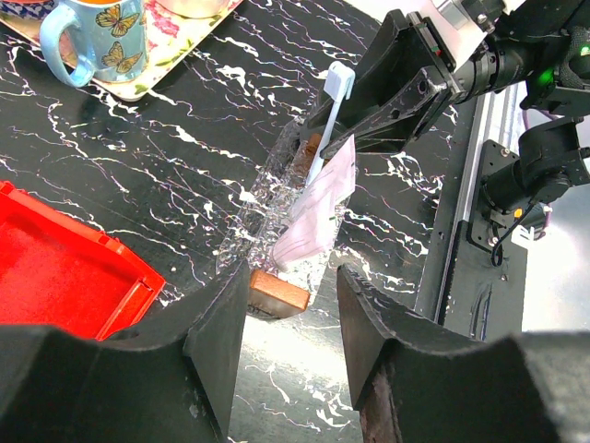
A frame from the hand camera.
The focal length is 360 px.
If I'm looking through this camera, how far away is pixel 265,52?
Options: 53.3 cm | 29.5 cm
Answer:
53.3 cm
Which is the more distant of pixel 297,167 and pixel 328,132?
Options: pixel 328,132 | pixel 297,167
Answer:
pixel 297,167
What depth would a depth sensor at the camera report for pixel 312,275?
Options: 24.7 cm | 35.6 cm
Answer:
35.6 cm
